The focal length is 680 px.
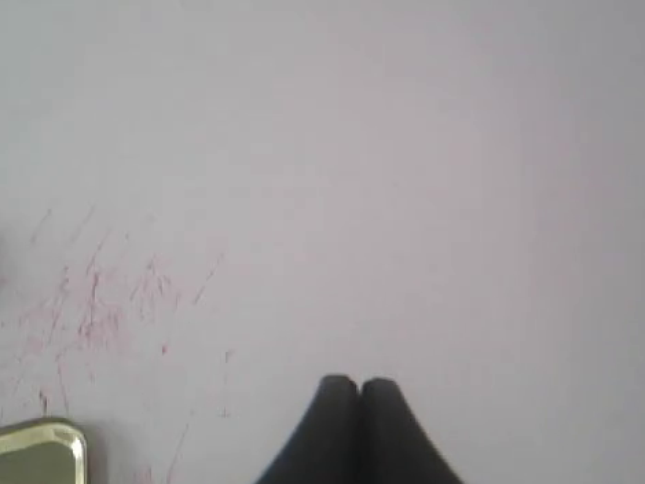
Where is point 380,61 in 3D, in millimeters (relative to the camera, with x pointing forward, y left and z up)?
(527, -45, 141)

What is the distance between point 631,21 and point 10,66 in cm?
50.8

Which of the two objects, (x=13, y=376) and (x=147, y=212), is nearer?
(x=13, y=376)

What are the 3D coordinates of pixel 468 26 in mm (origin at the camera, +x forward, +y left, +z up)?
(535, -115, 170)

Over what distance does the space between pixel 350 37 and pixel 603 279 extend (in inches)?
11.36

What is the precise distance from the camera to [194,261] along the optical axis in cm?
43.8

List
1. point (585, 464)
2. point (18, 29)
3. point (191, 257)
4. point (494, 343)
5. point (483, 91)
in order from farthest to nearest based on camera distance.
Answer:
point (18, 29), point (483, 91), point (191, 257), point (494, 343), point (585, 464)

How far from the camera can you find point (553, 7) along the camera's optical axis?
53.0 cm

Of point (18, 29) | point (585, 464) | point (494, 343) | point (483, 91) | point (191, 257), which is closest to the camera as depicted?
point (585, 464)

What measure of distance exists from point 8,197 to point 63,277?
0.096 metres

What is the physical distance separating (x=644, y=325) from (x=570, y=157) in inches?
5.03

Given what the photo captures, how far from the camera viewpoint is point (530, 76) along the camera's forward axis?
48.9cm

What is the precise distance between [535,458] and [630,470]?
44mm

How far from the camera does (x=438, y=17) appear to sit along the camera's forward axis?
21.58 inches

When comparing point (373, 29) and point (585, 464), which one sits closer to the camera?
point (585, 464)

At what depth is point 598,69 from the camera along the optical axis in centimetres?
48.1

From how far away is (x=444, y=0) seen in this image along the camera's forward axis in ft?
1.833

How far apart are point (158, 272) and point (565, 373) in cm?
25.2

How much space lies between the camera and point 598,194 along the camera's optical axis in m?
0.414

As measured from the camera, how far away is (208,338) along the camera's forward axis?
1.319 ft

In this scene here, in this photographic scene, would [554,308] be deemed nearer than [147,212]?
Yes

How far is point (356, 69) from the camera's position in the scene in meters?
0.526

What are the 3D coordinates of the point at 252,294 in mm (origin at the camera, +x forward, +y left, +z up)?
(415, 43, -32)
